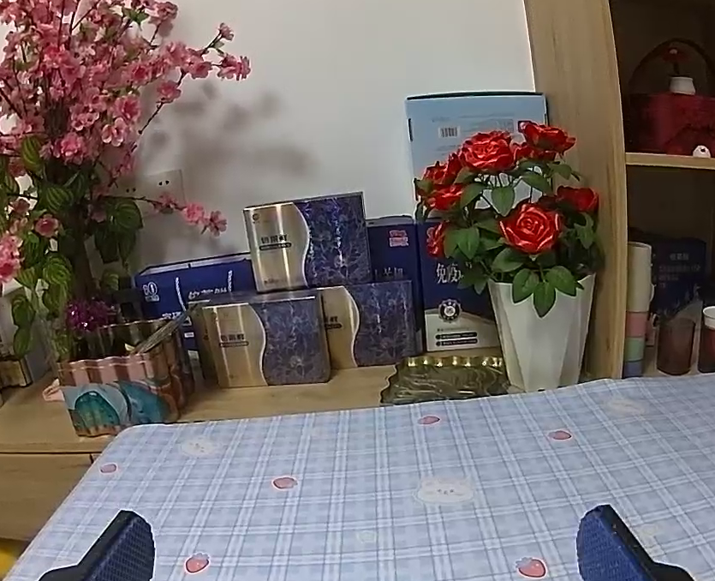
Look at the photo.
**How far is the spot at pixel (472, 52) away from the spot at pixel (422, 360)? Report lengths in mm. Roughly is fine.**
About 635 millimeters.

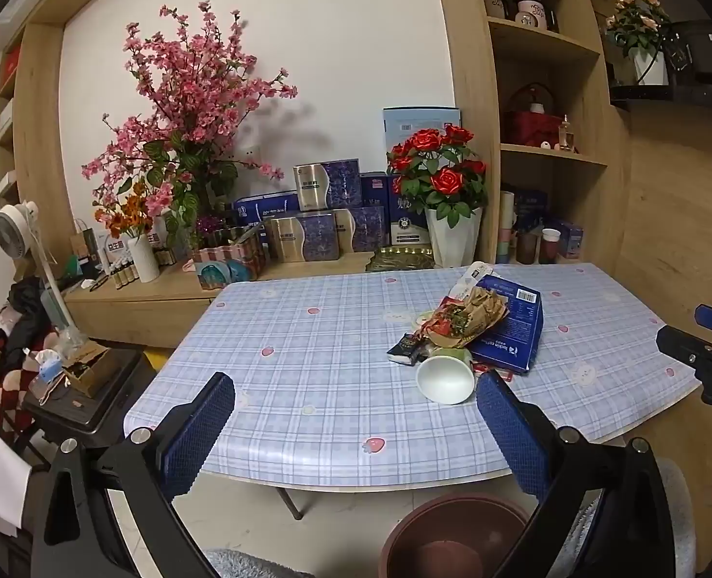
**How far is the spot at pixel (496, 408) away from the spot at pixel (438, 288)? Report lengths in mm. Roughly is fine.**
About 643 millimeters.

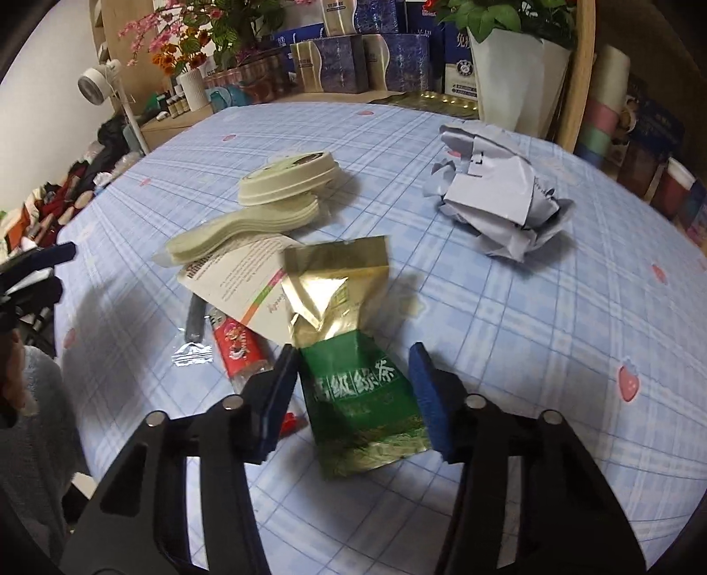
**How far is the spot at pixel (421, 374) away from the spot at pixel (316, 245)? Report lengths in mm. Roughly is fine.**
About 72 millimeters.

